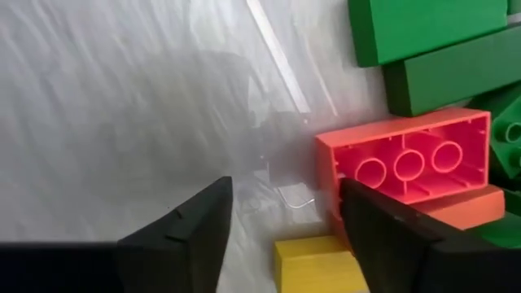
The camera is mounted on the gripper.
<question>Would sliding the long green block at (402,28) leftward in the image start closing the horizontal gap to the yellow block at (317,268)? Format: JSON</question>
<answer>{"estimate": "yes"}</answer>
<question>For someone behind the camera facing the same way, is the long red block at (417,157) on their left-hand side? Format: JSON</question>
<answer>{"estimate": "no"}</answer>
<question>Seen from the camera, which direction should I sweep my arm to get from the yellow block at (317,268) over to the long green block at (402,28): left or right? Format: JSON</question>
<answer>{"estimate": "right"}</answer>
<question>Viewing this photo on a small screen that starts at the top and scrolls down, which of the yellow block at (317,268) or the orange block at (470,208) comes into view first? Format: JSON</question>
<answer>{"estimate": "the orange block"}</answer>
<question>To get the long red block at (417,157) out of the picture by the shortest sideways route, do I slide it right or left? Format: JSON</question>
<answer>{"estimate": "right"}</answer>
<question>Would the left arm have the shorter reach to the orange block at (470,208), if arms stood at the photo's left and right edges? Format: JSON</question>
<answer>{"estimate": "no"}</answer>
